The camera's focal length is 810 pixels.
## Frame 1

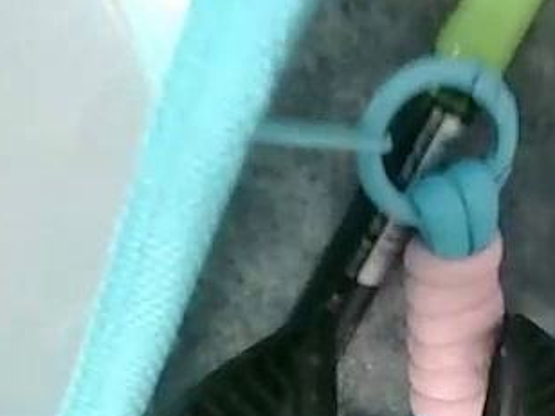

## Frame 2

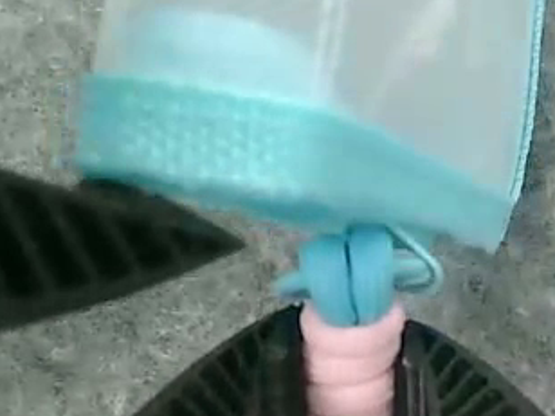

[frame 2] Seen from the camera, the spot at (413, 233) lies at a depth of five inches.
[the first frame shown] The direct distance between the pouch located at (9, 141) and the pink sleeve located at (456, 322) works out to three inches.
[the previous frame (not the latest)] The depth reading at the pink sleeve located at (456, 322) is five inches.
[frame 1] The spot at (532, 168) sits five inches from the camera.
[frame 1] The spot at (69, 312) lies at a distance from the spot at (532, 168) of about three inches.
